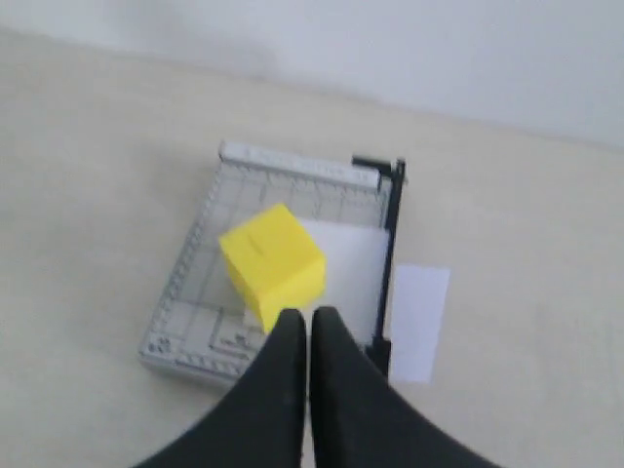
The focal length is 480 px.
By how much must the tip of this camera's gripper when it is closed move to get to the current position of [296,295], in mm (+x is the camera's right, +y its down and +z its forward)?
(-10, 34, 261)

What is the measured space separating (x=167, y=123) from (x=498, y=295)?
1.383ft

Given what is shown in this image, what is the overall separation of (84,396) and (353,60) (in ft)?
1.408

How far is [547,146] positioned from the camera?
22.24 inches

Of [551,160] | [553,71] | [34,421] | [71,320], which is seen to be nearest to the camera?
[34,421]

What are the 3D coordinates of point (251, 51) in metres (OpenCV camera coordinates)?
(-0.071, -0.194, 0.578)

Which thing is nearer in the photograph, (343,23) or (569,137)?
(343,23)

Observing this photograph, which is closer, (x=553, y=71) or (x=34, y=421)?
(x=34, y=421)

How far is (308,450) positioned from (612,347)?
0.924ft

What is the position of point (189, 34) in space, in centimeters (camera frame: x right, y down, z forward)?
(-14.6, -21.5, 58.3)

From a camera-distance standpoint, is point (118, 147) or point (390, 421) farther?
point (118, 147)

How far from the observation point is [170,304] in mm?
412

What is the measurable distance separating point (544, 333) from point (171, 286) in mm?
337

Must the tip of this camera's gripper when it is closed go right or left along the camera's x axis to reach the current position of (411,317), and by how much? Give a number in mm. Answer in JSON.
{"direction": "right", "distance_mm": 95}

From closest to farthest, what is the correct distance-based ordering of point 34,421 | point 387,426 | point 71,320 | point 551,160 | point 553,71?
1. point 387,426
2. point 34,421
3. point 71,320
4. point 553,71
5. point 551,160

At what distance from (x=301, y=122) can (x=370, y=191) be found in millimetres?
161

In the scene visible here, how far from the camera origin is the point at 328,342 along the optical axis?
0.316ft

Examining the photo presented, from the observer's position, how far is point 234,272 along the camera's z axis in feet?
1.245

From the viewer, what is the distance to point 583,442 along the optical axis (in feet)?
1.264

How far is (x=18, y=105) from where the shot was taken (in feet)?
1.999

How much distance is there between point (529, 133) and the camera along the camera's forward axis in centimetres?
57.0

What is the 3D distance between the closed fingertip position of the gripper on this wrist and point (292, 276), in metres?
0.239

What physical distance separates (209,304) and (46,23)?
1.561 feet

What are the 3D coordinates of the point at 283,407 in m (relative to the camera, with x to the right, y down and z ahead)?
(-0.004, 0.030, 0.074)

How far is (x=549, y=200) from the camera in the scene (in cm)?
52.2

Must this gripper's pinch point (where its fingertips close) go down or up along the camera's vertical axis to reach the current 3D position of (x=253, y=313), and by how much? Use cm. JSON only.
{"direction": "down", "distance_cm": 5.3}

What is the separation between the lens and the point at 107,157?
0.559m
